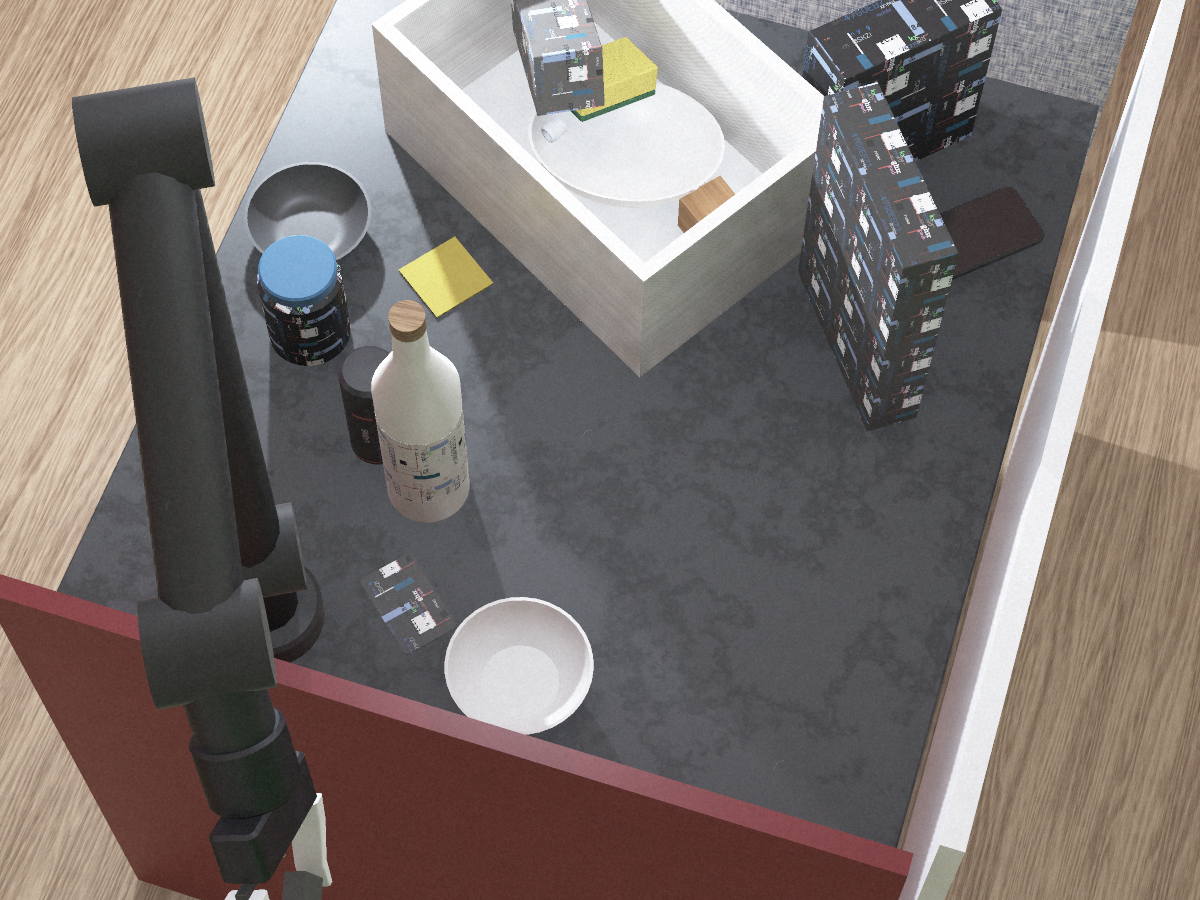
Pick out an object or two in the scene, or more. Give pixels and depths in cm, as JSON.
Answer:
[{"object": "tile", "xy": [446, 277], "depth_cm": 228.0}]

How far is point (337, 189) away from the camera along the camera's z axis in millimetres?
2314

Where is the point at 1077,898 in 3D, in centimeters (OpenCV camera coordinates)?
(54.0, 50.8, 267.0)

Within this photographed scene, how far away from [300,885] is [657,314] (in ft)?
2.249

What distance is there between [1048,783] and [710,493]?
0.780 metres

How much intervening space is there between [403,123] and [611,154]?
20.7 centimetres

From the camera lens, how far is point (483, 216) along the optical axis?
2.295 metres

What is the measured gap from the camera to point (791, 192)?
2177mm

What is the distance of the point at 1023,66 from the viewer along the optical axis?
2.611 meters

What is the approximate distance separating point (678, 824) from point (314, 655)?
1.236 ft

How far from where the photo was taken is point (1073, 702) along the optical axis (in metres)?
2.782

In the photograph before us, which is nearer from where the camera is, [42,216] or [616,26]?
[616,26]

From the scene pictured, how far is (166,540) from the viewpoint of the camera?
5.165 ft

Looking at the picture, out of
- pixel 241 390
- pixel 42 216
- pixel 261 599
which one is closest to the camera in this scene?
pixel 261 599

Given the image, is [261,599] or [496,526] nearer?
[261,599]

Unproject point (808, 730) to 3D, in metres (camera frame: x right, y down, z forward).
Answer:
(0.183, 0.246, 2.066)

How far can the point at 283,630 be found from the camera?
2069mm

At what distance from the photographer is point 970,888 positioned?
8.777 ft
